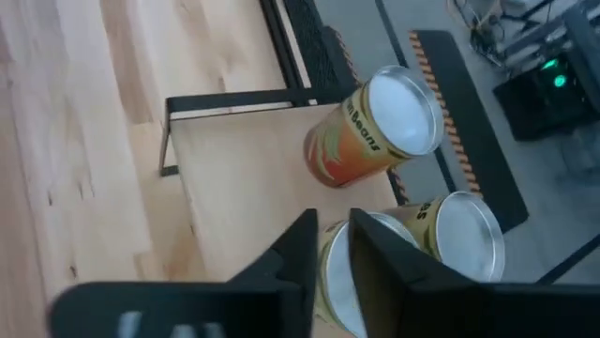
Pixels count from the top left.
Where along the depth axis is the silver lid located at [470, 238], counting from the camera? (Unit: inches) The silver lid located at [470, 238] appears at a camera distance of 8.4 in.
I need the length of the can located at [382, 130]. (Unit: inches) Lengthwise, the can located at [382, 130] comes in at around 4.5 in.
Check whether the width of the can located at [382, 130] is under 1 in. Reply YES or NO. NO
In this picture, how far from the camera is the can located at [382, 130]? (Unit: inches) From the viewpoint of this photo, the can located at [382, 130] is 7.8 in away.
